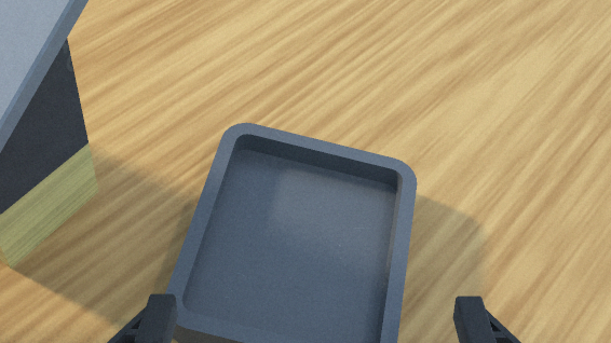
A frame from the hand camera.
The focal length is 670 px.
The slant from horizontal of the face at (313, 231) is 0 degrees.
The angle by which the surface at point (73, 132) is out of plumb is 0 degrees.
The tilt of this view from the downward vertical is 36 degrees.
